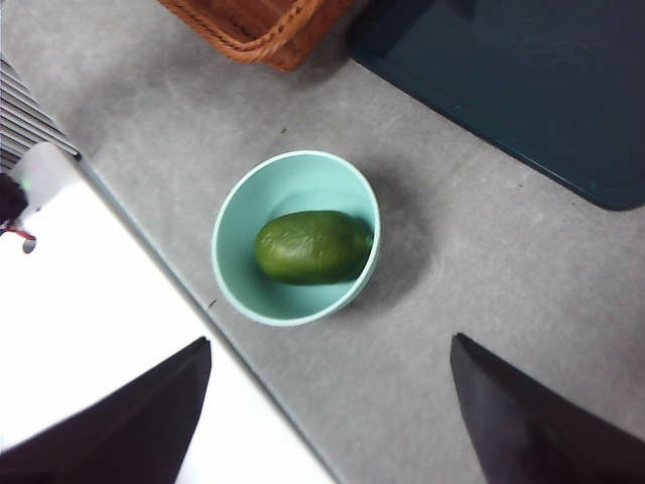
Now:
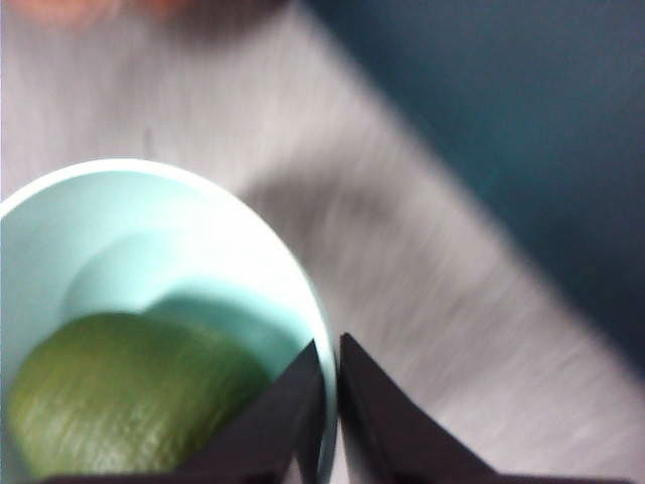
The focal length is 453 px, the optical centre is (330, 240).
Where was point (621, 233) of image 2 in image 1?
[540, 116]
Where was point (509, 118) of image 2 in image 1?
[472, 75]
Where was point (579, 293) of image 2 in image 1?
[522, 150]
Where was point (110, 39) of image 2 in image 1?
[265, 83]
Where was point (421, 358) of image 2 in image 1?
[440, 204]
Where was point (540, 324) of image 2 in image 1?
[505, 173]
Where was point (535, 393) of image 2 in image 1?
[508, 210]
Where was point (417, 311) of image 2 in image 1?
[435, 180]
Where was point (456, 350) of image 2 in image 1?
[459, 196]
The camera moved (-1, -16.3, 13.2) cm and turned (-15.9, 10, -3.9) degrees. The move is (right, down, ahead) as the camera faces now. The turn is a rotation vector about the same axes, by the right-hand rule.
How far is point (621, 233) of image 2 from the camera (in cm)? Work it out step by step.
Match in image 1: (540, 116)
Lens distortion: small
Corrected for the turn = (540, 116) rotated by (15.9, -10, 3.9) degrees = (481, -6)
Shift in y = -6 - 233 = -239 px
Pixels from centre = -6 - 240 = -246 px
Depth = (focal length * move down - pixels from centre * move ahead) / shift = (453 * (-16.3) - (-246) * 13.2) / (-239) = (-7383.9 - (-3247.2)) / (-239) = -4136.7 / (-239) = 17.3 cm
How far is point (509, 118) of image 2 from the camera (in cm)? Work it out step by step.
Match in image 1: (472, 75)
Lens distortion: small
Corrected for the turn = (472, 75) rotated by (15.9, -10, 3.9) degrees = (420, -67)
Shift in y = -67 - 118 = -185 px
Pixels from centre = -67 - 240 = -307 px
Depth = (focal length * move down - pixels from centre * move ahead) / shift = (453 * (-16.3) - (-307) * 13.2) / (-185) = (-7383.9 - (-4052.4)) / (-185) = -3331.5 / (-185) = 18.0 cm
